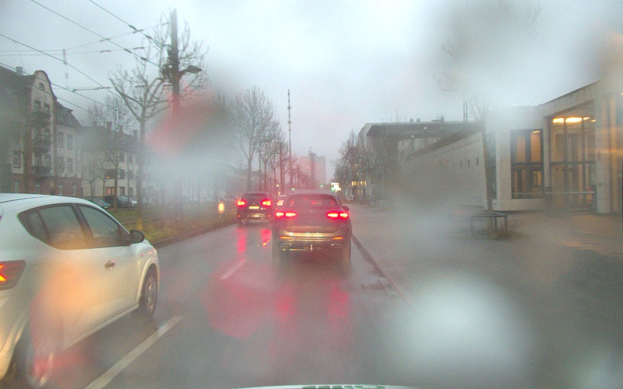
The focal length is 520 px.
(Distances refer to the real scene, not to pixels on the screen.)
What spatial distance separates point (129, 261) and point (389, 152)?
38.4m

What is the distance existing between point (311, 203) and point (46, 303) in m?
7.84

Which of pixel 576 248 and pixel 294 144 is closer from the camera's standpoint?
pixel 294 144

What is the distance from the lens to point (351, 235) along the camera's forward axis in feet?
37.4

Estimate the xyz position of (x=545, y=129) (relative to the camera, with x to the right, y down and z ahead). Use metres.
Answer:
(12.46, -3.20, 28.45)

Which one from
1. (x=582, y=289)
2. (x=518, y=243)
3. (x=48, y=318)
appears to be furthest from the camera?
(x=518, y=243)

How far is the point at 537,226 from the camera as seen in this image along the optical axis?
18.6 meters

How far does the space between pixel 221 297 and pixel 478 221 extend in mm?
11773

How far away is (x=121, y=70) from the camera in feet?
59.2

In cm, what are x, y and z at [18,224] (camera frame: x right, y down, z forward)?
(-210, 22, 370)

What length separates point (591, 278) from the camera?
8394mm

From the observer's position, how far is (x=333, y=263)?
11.4 m

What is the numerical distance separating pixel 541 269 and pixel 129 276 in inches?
284

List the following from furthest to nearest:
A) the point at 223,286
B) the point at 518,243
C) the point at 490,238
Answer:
1. the point at 490,238
2. the point at 518,243
3. the point at 223,286

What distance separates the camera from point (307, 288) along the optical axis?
1129 cm

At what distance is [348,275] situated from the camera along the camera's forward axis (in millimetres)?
11274

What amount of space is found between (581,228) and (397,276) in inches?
388

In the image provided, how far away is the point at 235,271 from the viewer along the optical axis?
1062 cm

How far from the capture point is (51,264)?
13.2 ft

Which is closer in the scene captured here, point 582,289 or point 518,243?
point 582,289

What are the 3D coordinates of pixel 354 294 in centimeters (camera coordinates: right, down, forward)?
(82, 212, 1125)

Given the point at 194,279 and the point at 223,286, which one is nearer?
the point at 223,286

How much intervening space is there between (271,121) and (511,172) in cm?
2299
